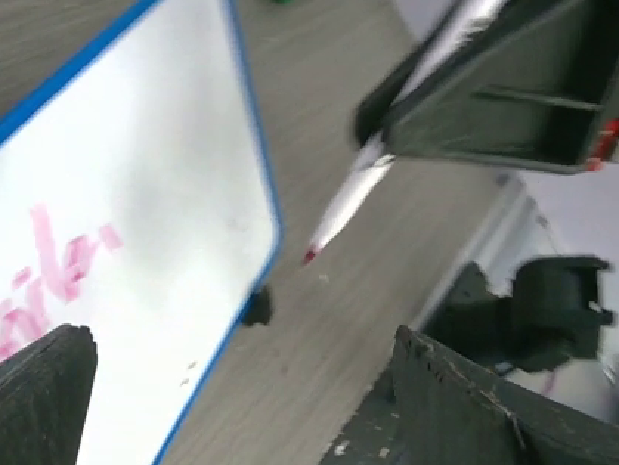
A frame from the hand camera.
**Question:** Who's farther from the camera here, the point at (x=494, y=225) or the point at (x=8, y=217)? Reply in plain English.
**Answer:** The point at (x=494, y=225) is the farther one.

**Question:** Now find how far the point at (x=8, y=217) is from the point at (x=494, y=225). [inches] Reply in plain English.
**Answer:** Just about 24.2 inches.

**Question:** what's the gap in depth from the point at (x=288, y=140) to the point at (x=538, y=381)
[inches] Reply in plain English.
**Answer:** 6.3 inches, approximately.

